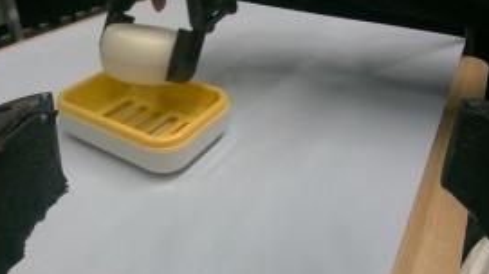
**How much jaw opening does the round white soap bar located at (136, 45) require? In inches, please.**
about 2.2 in

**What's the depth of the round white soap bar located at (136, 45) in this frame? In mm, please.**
about 282 mm

